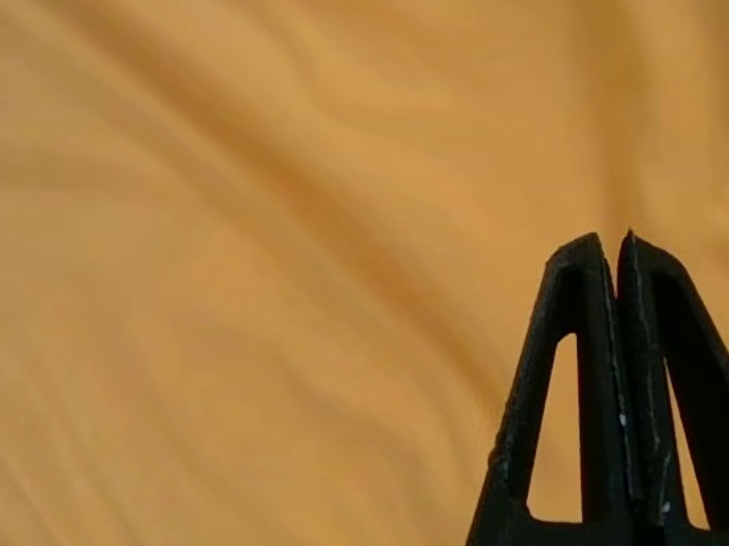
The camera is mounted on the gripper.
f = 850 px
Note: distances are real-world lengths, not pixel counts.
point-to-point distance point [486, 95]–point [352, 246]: 5 centimetres
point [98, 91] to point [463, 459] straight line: 15 centimetres
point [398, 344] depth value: 22 centimetres
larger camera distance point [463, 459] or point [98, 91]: Point [98, 91]
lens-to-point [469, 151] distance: 21 centimetres
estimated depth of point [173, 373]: 25 centimetres
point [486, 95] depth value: 21 centimetres
